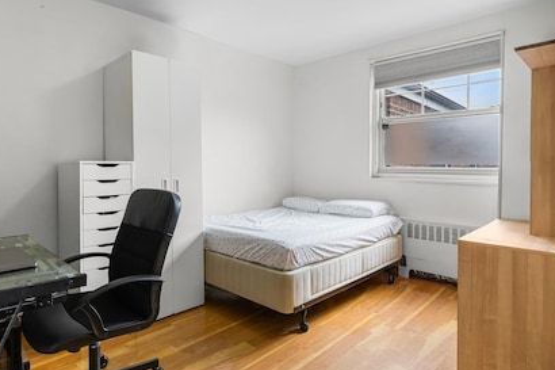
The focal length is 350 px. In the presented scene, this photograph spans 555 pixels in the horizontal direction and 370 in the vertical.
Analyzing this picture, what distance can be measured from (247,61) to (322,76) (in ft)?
3.34

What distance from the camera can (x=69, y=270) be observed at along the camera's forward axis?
113cm

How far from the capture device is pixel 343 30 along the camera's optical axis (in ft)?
11.8

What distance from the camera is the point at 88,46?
2.57m

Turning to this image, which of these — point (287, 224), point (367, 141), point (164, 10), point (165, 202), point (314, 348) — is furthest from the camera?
point (367, 141)

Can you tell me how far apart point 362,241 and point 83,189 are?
7.61ft

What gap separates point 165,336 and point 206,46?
9.22 feet

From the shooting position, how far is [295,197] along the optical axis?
4594 millimetres

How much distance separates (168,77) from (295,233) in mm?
1616

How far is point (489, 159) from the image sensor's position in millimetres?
3685

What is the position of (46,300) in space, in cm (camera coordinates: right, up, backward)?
(-76, -38, -106)

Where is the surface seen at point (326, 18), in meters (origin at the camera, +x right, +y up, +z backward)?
(0.43, 1.54, -3.28)

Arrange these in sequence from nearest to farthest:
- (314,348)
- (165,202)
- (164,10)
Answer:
(165,202)
(314,348)
(164,10)

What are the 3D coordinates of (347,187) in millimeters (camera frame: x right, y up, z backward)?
(783, -20, -4393)

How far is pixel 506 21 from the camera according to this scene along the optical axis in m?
3.41

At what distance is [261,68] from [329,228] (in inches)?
87.7

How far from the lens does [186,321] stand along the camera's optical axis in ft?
8.62

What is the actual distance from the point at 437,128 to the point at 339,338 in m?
2.48

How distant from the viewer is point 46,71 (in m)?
2.34

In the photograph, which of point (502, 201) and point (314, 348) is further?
point (502, 201)

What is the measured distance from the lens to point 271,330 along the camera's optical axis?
2.61 metres

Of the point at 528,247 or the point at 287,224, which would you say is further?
the point at 287,224

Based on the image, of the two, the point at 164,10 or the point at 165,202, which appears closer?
the point at 165,202
